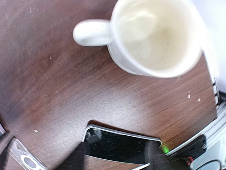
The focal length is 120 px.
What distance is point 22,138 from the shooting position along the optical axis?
19.9 centimetres

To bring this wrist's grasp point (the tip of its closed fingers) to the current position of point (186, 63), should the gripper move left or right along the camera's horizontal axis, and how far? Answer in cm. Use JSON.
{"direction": "right", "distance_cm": 6.8}

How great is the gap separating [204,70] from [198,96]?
51 mm

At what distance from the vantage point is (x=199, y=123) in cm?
20.7

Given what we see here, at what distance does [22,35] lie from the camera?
0.161 metres

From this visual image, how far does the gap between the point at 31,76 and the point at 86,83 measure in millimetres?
104

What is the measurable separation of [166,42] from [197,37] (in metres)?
0.078

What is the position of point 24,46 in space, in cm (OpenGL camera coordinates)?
(-16.3, 6.8, -16.6)

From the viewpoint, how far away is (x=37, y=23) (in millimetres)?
160

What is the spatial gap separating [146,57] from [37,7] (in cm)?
21.5

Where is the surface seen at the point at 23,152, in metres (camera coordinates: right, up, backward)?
(-0.233, -0.173, -0.206)

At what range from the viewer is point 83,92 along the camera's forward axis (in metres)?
0.185

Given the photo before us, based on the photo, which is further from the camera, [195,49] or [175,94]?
[175,94]

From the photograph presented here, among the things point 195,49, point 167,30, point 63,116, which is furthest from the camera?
point 63,116

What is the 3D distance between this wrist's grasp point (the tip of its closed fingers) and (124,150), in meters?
0.131

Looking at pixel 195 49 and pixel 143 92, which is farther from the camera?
pixel 143 92

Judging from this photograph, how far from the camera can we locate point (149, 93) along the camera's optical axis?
7.46 inches

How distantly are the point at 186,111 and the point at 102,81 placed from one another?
0.552ft

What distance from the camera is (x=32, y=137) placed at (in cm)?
19.8

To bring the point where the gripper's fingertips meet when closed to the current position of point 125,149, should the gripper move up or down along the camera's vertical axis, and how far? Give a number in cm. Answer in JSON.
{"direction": "down", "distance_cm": 6.7}

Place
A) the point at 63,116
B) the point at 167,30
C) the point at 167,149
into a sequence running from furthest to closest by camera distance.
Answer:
the point at 167,149, the point at 63,116, the point at 167,30

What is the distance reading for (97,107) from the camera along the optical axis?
0.190m

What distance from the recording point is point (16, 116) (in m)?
0.188

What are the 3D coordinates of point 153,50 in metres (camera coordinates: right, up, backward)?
(0.060, 0.053, -0.175)

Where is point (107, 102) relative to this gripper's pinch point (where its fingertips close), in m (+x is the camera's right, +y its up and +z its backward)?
(-0.014, 0.025, -0.097)

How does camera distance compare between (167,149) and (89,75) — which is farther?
(167,149)

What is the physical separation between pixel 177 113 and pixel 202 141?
122mm
